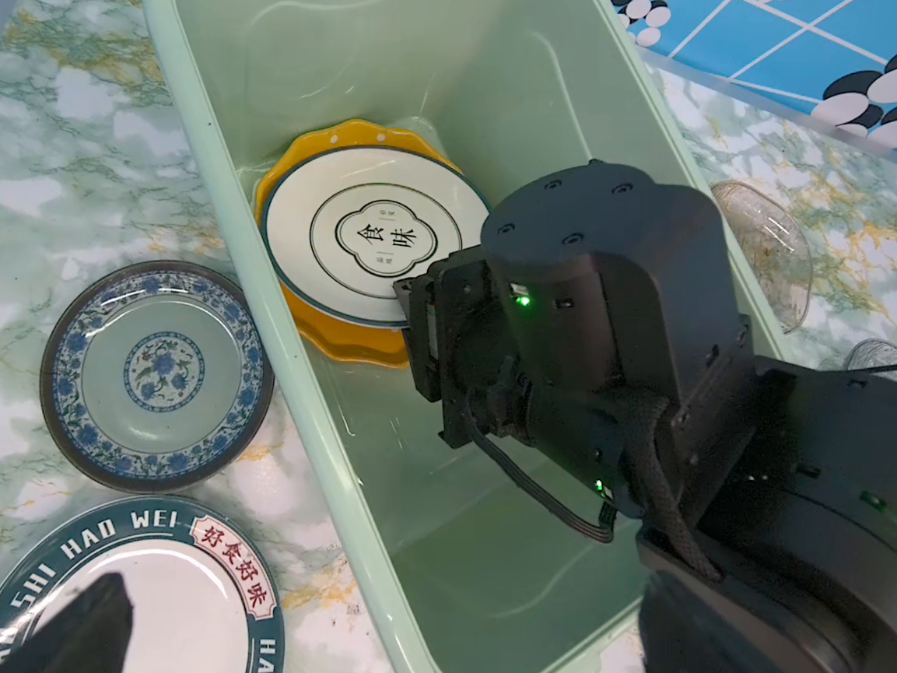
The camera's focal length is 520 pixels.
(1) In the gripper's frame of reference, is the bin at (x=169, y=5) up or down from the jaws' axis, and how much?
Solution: 9.5 cm up
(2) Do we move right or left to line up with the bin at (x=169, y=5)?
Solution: left
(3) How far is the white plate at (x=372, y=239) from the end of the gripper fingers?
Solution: 34.4 cm
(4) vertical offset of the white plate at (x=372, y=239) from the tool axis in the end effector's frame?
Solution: 5.8 cm down
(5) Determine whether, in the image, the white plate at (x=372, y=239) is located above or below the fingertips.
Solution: above
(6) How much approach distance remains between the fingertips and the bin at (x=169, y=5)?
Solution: 21.2 cm
